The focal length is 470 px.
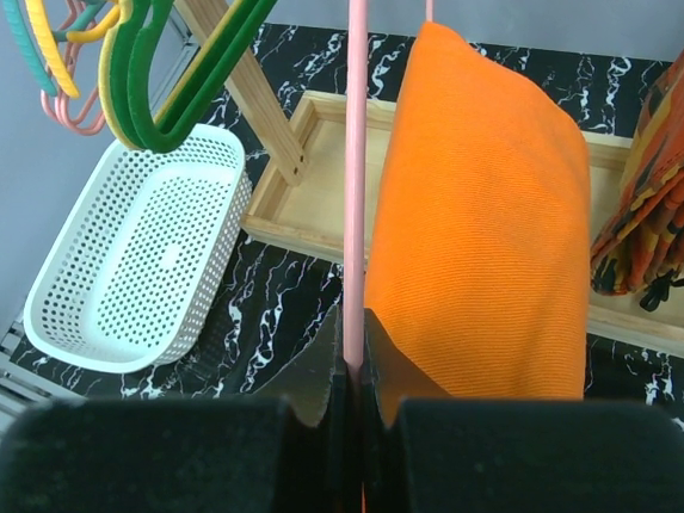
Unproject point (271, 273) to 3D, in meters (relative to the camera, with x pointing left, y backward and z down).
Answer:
(0.097, -0.651, 0.024)

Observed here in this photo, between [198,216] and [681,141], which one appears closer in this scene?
[681,141]

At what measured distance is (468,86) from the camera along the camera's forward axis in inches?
8.47

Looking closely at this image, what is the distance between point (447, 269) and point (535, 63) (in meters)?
0.64

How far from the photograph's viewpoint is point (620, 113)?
62.1cm

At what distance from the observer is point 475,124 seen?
20.6 cm

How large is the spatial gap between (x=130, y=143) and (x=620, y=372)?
51.9 centimetres

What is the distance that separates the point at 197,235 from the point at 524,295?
0.60m

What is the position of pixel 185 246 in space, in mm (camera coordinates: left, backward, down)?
(231, -699, -15)

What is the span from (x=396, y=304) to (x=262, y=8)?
0.885 ft

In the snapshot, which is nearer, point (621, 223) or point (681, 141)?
point (681, 141)

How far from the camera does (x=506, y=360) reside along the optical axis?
16.8cm

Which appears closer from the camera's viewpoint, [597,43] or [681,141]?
[681,141]

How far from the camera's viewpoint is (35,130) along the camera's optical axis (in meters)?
0.74

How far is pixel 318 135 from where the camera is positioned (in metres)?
0.72

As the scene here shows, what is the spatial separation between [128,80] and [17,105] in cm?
58.3

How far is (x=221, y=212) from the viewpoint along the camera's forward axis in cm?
60.9

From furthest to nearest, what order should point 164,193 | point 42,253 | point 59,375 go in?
point 42,253 > point 164,193 > point 59,375

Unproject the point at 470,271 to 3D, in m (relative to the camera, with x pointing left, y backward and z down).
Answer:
(-0.050, -0.179, 0.006)

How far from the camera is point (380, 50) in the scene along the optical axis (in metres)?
0.77

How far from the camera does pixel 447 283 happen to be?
17.6 centimetres

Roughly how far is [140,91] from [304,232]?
1.150 feet

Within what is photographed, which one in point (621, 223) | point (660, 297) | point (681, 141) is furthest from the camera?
point (660, 297)
